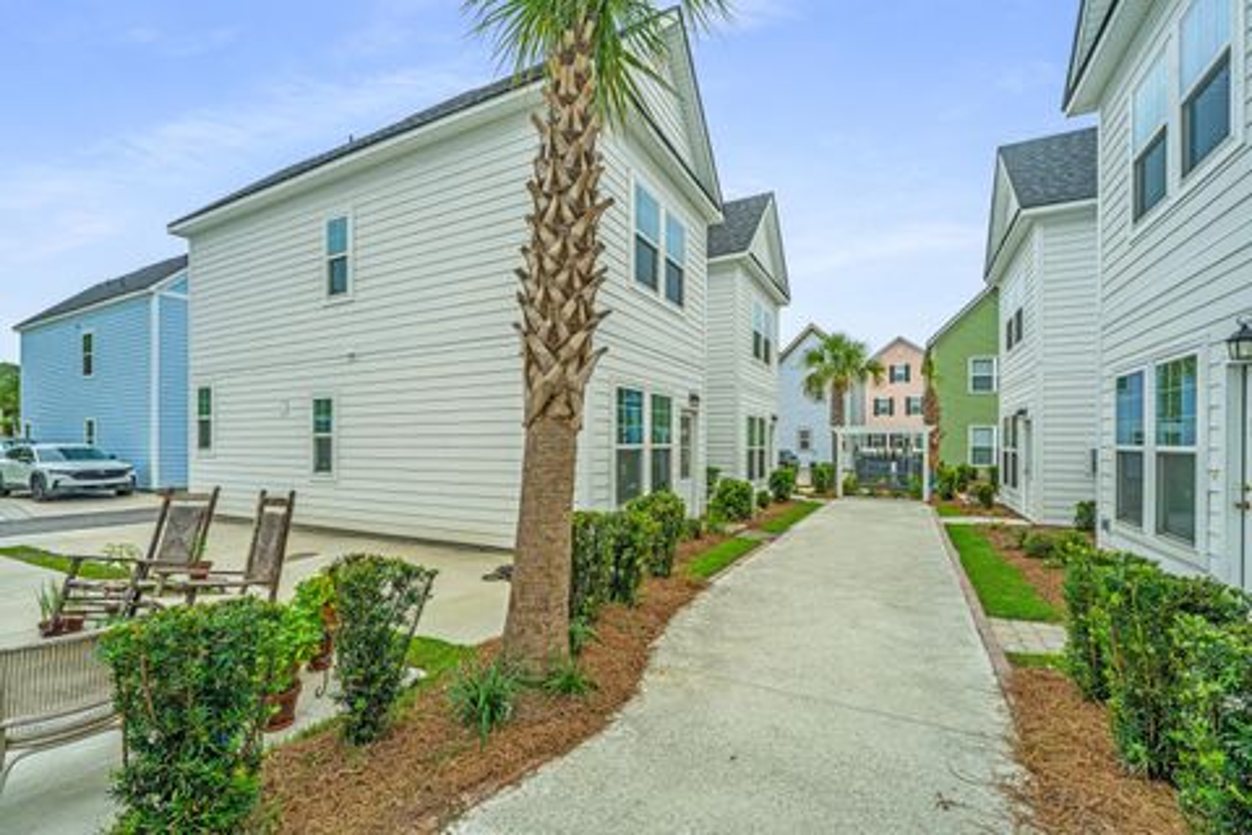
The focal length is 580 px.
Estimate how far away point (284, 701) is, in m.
3.525
